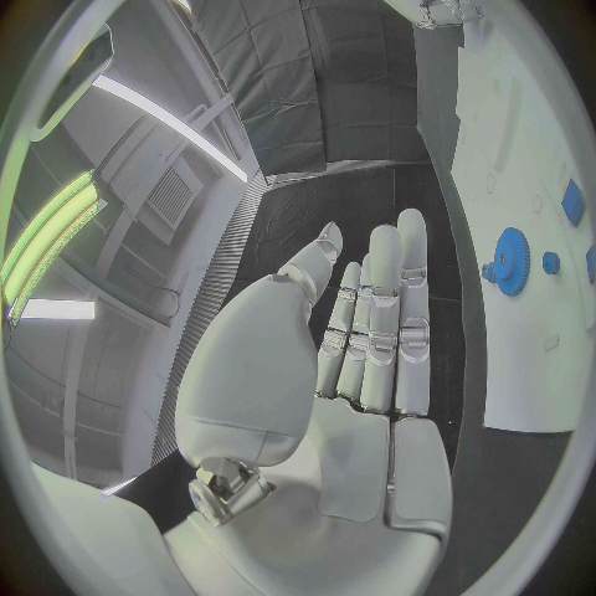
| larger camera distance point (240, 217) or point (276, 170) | Point (240, 217) |
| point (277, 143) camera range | 39.3in |
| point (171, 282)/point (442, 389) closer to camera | Point (442, 389) |
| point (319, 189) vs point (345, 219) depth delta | 6.8in |
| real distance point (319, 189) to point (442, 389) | 46.0in |
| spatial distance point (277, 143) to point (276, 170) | 7.8in |
